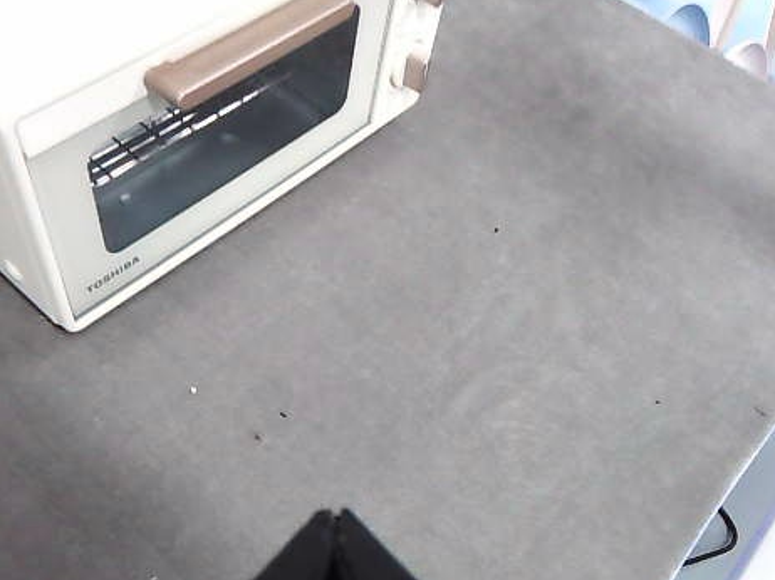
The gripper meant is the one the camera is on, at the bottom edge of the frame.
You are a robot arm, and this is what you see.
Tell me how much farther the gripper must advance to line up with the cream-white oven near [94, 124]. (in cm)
The cream-white oven near [94, 124]: 30.4cm.

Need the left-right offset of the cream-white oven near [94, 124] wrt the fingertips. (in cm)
Roughly 12.2cm to the left for the cream-white oven near [94, 124].

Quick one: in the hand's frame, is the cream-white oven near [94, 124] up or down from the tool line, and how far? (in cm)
The up/down move of the end effector in its own frame that lines it up with the cream-white oven near [94, 124] is 5.8cm up.

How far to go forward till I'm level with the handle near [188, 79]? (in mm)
Approx. 317mm.

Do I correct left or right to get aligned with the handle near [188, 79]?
Easy: left.

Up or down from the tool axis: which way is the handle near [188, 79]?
For pointing at the handle near [188, 79], the required vertical shift in the gripper's own frame is up.

